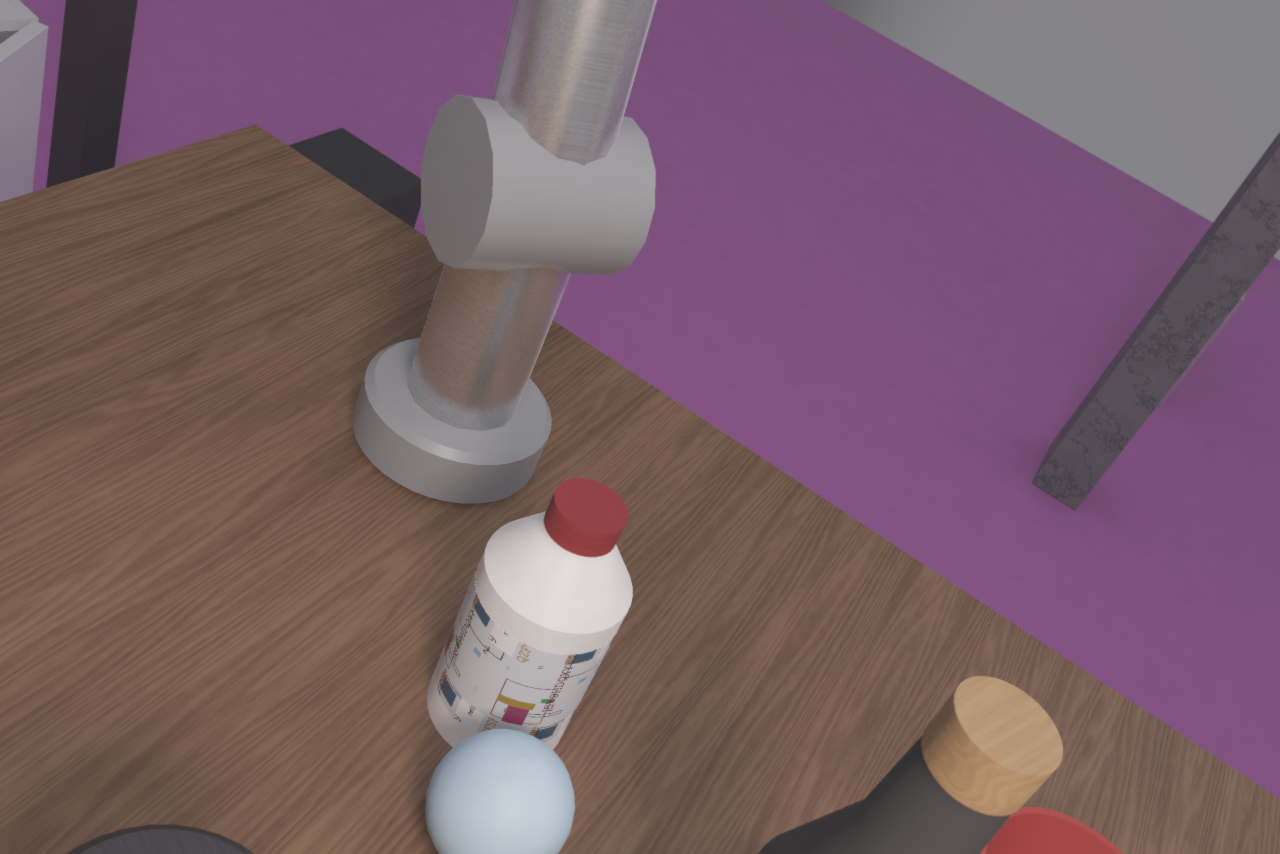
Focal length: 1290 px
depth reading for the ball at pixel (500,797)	0.467 m
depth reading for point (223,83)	2.751 m
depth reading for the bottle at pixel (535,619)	0.489 m
